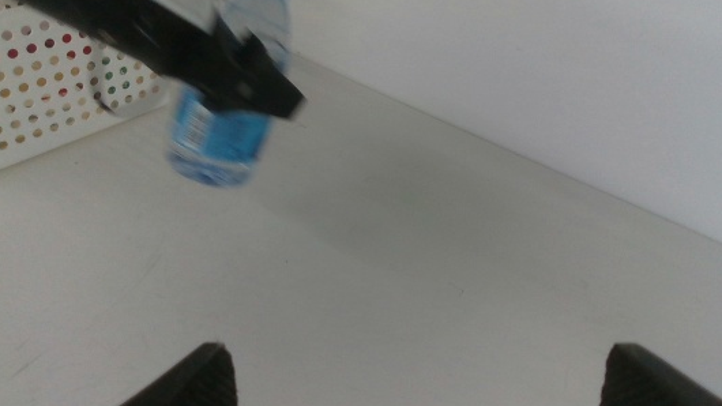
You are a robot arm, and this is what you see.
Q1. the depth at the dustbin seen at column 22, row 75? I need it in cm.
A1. 54.1 centimetres

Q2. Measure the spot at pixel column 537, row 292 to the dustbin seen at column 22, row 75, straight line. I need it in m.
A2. 0.468 metres

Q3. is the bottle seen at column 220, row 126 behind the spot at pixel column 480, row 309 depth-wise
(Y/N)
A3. N

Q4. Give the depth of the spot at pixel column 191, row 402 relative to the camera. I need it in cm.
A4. 9.5 centimetres

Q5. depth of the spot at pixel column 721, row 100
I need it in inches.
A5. 19.9 inches

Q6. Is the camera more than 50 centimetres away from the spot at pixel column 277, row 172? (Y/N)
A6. Y

